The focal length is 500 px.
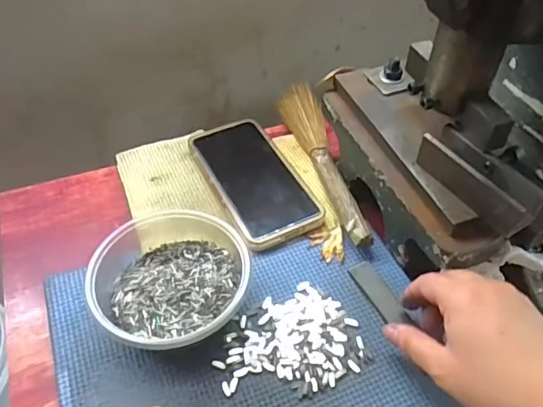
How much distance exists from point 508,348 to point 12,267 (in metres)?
0.38

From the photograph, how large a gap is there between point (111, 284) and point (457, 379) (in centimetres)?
25.4

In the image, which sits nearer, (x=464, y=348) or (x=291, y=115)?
(x=464, y=348)

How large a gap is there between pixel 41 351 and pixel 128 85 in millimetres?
385

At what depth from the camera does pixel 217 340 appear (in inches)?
14.48

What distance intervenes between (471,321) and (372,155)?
17.1 centimetres

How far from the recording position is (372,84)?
0.46 metres

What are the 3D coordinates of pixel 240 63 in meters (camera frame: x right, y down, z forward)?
(-0.041, -0.187, 0.663)

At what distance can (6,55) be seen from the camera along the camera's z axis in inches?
23.72

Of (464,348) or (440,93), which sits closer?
(464,348)

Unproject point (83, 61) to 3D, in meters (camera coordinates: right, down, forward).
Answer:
(-0.237, -0.179, 0.632)

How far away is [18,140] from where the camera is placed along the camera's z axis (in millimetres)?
662

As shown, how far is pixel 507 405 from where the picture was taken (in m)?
0.27

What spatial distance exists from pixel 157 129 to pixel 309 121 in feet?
0.84

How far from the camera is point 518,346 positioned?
0.27 m

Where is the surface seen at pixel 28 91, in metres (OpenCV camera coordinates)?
(-0.306, -0.142, 0.635)

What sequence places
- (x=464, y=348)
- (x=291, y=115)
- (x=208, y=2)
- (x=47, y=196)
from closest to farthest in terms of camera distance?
(x=464, y=348) < (x=47, y=196) < (x=291, y=115) < (x=208, y=2)

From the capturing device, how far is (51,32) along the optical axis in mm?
602

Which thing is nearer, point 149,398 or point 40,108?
point 149,398

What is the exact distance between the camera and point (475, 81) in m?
0.35

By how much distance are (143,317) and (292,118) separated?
0.898 ft

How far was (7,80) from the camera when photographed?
24.39 inches

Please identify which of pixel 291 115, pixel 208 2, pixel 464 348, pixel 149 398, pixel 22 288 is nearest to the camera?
pixel 464 348
